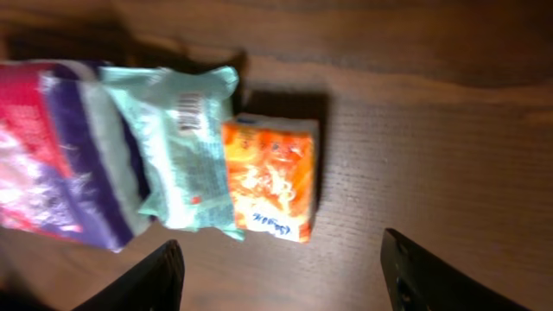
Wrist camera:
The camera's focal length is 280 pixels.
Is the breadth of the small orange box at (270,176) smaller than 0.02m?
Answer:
No
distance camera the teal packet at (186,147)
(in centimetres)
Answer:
16.4cm
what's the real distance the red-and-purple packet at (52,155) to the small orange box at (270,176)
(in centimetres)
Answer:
13.1cm
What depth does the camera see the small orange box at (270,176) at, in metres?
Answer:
0.152m
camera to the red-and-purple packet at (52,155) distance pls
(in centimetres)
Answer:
16.5cm
